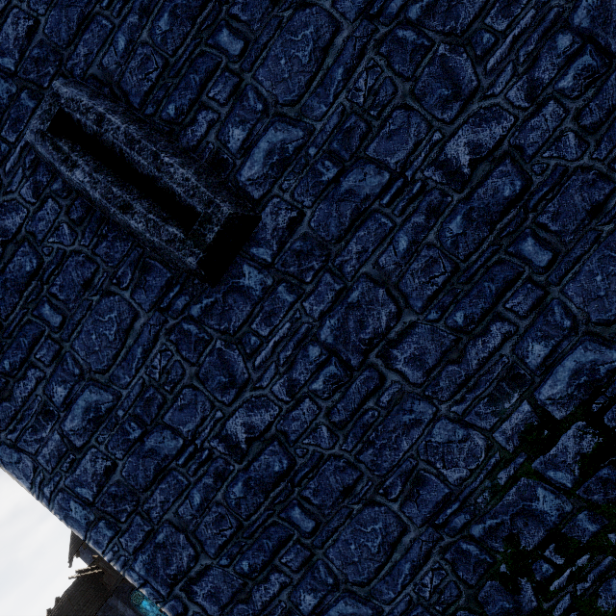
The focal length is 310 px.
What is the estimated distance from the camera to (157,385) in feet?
11.1

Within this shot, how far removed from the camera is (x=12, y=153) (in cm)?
346

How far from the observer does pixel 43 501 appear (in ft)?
12.7

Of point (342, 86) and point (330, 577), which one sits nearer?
point (342, 86)

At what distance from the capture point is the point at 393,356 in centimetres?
303

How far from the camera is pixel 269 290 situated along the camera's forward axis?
10.4ft

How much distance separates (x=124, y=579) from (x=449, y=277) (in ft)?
127

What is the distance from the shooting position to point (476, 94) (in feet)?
9.14

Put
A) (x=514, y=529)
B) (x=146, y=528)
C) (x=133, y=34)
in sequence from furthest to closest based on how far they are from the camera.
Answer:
(x=146, y=528), (x=133, y=34), (x=514, y=529)

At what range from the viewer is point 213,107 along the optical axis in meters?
3.12

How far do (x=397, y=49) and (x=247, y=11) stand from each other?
4.98 ft

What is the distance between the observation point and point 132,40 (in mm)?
3188

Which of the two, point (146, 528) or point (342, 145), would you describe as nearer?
point (342, 145)

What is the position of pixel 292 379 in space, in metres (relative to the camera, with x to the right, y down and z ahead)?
(-0.16, 0.74, 3.19)

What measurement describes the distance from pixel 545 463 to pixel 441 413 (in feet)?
3.41

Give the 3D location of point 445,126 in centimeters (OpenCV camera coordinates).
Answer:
(126, -167, 284)

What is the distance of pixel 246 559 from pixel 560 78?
18.4 feet

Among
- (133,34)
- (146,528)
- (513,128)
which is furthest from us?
(146,528)

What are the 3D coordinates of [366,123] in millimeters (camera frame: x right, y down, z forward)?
(554, -1753, 2930)

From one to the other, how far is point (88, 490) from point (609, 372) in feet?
18.3

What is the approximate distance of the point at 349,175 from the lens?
2980 millimetres

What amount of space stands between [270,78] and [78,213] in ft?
8.23

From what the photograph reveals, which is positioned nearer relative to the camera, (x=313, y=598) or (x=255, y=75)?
(x=255, y=75)
